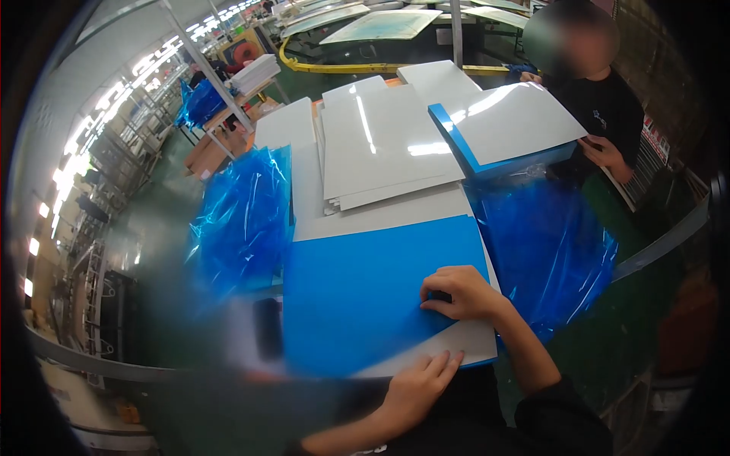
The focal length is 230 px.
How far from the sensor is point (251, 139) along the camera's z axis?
0.881 metres

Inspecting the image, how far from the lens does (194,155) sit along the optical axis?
2338 millimetres

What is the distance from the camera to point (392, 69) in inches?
39.23

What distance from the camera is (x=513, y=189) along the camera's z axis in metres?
0.431

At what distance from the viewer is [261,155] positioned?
0.528m

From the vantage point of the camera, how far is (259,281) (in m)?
0.394

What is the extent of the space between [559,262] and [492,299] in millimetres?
204

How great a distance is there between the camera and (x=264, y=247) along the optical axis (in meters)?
0.417

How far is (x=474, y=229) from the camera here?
39.6 centimetres

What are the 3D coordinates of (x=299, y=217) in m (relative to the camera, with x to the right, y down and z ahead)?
(-0.150, -0.031, 0.482)

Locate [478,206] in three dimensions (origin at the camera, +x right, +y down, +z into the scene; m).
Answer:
(0.213, -0.050, 0.419)

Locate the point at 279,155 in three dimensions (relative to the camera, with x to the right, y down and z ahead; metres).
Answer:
(-0.232, -0.198, 0.550)

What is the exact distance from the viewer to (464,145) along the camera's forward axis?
0.470m
